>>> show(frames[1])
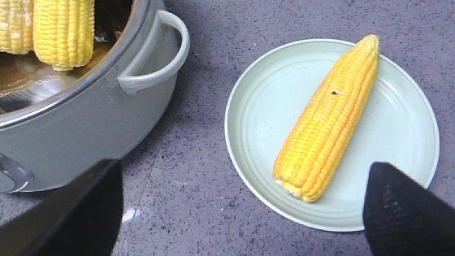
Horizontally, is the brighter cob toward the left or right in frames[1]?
right
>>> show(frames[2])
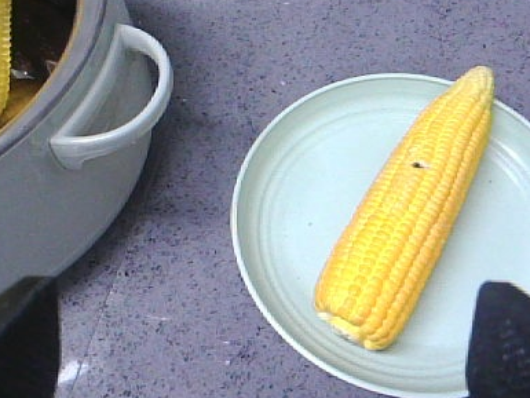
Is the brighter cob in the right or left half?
right
